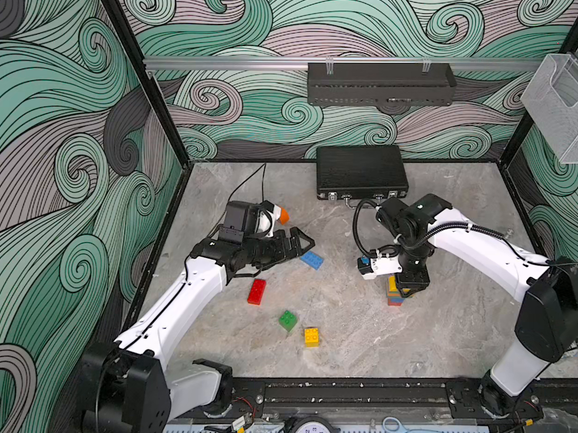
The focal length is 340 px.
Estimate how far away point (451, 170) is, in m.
1.215
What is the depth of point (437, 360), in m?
0.808
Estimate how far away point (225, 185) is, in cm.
117.7
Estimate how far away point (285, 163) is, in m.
1.236
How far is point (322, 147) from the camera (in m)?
1.218
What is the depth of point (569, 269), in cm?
45.9
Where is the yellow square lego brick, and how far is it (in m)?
(311, 335), 0.807 m
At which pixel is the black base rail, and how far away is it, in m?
(416, 390), 0.769 m
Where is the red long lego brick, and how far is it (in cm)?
(258, 286), 90.9 cm
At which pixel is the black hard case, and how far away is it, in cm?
(341, 171), 112.6 cm
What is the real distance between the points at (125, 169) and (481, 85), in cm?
107.3
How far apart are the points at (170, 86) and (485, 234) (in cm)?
98.6
